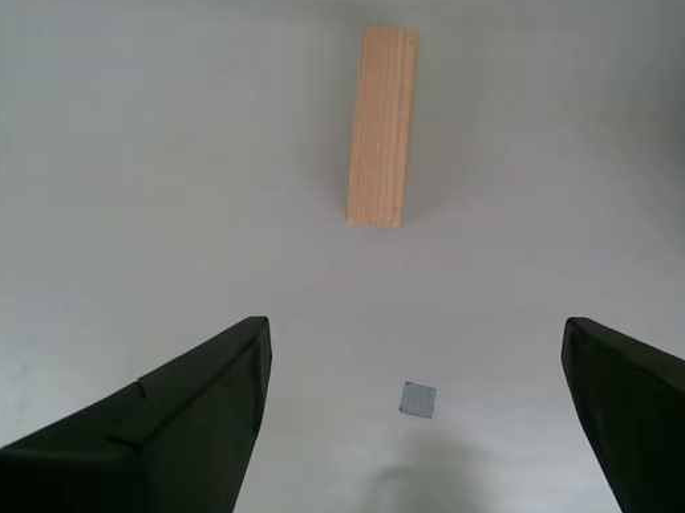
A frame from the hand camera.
<question>From this vantage point, how far off is point (556, 281)? Give it in centimeters. Answer in a sentence.</question>
<answer>Looking through the camera, point (556, 281) is about 37.5 cm away.</answer>
<question>Which one is less deep in the scene, point (632, 48) or point (61, 224)? Answer in a sentence.</question>
<answer>In this photo, of point (632, 48) and point (61, 224), the one closer to the camera is point (632, 48).</answer>
<question>Report the depth value at point (262, 340). Give it in centimeters. Answer in a sentence.</question>
<answer>Point (262, 340) sits 9.8 cm from the camera.</answer>
<question>What's the distance from my viewpoint to point (420, 212)? Give it in centimeters. Answer in a sentence.</question>
<answer>The camera sees point (420, 212) at a depth of 38.3 cm.</answer>
<question>How far away does point (558, 382) sit from the point where this was shot? Give it in centimeters. Answer in a sentence.</question>
<answer>The distance between the lens and point (558, 382) is 37.9 cm.</answer>
<question>Where along the depth axis is point (532, 395), counting from the camera? Give it in centimeters. Answer in a sentence.</question>
<answer>The z-distance from the camera to point (532, 395) is 38.2 cm.</answer>
<question>Q: distance between point (632, 48) and point (420, 212)? Give it in centimeters. Answer in a sentence.</question>
<answer>A straight line from point (632, 48) to point (420, 212) would be 19.1 cm long.</answer>
